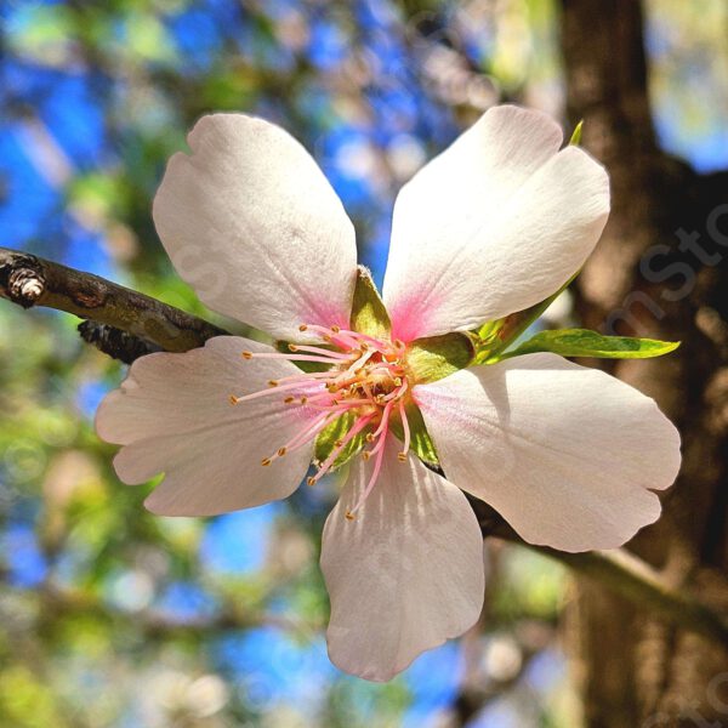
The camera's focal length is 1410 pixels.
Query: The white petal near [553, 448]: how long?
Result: About 18 millimetres.
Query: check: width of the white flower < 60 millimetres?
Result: Yep.
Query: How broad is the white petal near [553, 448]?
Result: About 12 millimetres.
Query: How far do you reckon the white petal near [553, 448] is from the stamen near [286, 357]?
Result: About 20 millimetres.
